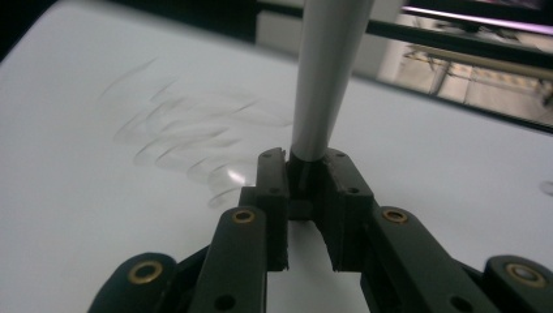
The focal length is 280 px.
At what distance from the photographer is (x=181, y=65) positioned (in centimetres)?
16.9

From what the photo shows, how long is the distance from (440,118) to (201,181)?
10.8 centimetres

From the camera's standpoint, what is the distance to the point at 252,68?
0.15 m

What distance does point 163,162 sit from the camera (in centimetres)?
14.5

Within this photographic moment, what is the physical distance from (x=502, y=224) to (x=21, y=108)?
28.2 cm

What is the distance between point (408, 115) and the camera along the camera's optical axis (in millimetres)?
119

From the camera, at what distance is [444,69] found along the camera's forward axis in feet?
4.30

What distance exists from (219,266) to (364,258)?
1.60 inches

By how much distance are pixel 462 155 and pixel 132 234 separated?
14.7 cm

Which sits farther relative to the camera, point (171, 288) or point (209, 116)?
point (209, 116)

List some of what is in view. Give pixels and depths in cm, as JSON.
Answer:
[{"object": "grey marker", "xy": [326, 78], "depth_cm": 6.5}]

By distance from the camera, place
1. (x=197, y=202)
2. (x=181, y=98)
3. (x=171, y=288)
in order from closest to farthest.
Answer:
(x=171, y=288) → (x=197, y=202) → (x=181, y=98)

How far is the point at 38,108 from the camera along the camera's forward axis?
0.635 feet

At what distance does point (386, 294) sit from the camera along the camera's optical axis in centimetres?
6.2

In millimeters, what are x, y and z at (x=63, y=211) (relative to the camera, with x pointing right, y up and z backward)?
(-116, -30, -153)

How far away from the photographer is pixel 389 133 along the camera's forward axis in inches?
4.65

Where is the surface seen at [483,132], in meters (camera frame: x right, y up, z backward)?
(0.080, 0.009, -0.108)

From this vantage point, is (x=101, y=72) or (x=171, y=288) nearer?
(x=171, y=288)
